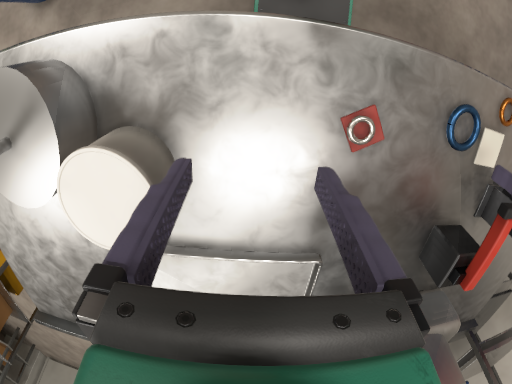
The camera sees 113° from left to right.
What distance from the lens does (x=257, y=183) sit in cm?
47.6

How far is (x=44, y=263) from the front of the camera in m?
0.60

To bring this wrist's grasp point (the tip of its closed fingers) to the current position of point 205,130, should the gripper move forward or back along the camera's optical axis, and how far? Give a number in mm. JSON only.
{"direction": "forward", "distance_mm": 257}

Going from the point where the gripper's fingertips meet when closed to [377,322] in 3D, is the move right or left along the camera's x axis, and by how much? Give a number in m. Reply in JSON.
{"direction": "right", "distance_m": 0.031}

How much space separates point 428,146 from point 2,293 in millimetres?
2522

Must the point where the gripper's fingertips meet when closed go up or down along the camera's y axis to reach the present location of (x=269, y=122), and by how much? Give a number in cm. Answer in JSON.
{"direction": "up", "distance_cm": 10.3}

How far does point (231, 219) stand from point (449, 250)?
49.4cm

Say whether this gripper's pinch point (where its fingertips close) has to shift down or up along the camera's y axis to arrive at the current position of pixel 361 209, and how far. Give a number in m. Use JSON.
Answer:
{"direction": "down", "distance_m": 0.021}

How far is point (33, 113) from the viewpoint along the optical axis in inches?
10.84

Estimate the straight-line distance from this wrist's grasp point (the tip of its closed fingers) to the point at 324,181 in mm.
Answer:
45

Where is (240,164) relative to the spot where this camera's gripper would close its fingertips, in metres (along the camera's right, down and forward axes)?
(-0.026, -0.036, 0.289)

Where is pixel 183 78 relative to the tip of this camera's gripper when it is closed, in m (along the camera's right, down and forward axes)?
(-0.115, -0.170, 0.212)

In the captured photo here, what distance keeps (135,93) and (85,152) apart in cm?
14.4

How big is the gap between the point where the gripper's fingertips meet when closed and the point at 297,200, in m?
0.34

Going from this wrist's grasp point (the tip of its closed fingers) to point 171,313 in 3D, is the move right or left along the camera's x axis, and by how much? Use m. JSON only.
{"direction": "left", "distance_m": 0.019}

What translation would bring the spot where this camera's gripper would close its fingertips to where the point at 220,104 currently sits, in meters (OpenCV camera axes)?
(-0.057, -0.130, 0.236)

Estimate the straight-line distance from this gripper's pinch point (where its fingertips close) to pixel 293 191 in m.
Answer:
0.33

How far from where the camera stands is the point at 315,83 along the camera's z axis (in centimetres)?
38.7

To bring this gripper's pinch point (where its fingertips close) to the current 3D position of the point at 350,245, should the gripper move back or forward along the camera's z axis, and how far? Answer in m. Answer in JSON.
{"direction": "back", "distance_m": 0.063}

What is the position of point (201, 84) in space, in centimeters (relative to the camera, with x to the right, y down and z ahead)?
(-8.7, -17.2, 38.6)
